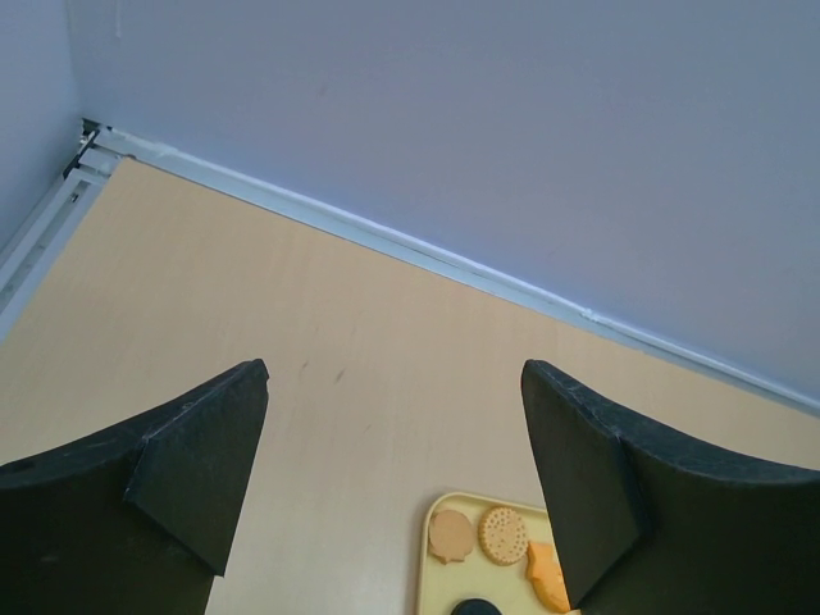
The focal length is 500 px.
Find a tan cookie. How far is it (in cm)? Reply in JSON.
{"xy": [502, 531], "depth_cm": 44.3}
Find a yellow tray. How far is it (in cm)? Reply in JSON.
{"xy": [474, 577], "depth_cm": 42.3}
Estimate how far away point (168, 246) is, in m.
0.46
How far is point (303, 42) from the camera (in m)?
0.42
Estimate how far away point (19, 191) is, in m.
0.43
